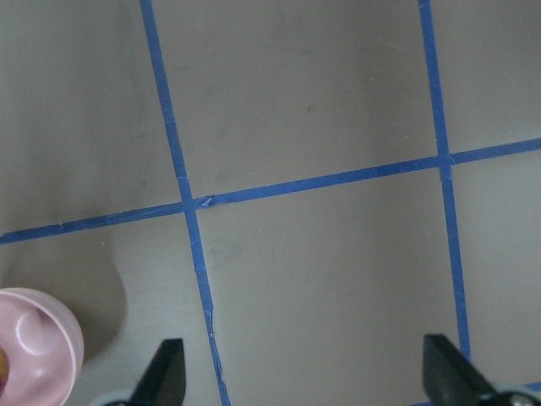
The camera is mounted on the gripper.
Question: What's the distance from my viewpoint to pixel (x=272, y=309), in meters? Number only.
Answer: 0.37

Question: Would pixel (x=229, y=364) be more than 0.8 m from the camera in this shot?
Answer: No

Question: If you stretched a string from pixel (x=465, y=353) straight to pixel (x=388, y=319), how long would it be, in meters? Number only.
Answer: 0.08

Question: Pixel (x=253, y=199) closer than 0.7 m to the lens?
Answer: Yes

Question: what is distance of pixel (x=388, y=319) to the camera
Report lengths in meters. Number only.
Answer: 0.37

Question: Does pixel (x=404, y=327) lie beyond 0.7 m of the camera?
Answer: No

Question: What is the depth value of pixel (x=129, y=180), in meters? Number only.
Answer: 0.35

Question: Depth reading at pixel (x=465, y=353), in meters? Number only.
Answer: 0.38

